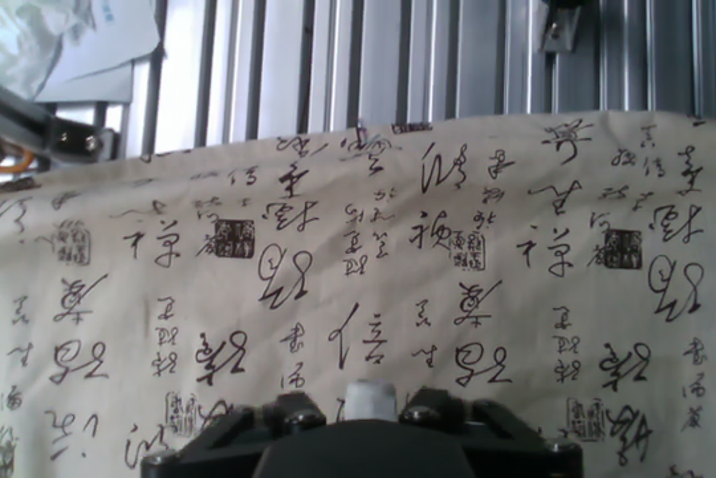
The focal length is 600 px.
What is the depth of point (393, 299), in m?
0.456
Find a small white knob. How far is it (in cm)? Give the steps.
Position in the image: (369, 397)
Endpoints: (345, 399), (396, 401)
Size in the image = sqrt((396 - 345)^2 + (401 - 399)^2) = 51 px
Real size: about 2.4 cm
Distance = focal length * real size / size in the image = 600 * 2.4 / 51 = 28.2 cm
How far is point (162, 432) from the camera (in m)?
0.439
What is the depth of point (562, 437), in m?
0.447
